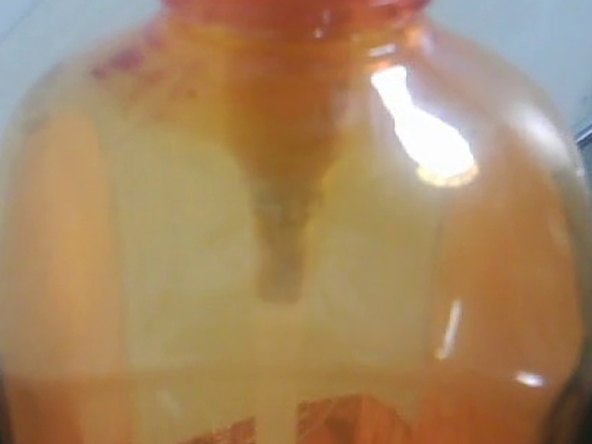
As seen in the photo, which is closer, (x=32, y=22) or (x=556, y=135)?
(x=556, y=135)

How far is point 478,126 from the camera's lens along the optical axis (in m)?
0.328

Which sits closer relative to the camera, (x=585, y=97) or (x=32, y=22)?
(x=585, y=97)

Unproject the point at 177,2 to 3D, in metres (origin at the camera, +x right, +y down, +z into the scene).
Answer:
(-0.071, -0.132, 0.424)

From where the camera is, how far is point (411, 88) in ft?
1.150

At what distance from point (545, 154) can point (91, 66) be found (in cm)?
25.4

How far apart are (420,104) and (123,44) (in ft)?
0.603

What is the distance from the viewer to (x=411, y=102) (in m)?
0.346

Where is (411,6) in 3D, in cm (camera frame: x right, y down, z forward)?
(6.1, -11.3, 37.6)

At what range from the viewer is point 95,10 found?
443mm

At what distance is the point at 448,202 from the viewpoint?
312 mm

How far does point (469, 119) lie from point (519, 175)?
37 mm

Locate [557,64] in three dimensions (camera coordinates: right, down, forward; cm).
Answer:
(11.6, -7.0, 32.3)

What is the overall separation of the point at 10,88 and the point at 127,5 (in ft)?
0.287

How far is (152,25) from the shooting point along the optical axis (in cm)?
42.0

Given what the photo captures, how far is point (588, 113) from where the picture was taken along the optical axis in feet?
1.013

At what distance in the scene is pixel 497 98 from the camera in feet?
1.084

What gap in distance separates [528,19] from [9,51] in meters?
0.311

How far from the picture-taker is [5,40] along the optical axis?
0.454m

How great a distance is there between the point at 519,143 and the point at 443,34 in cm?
7.4
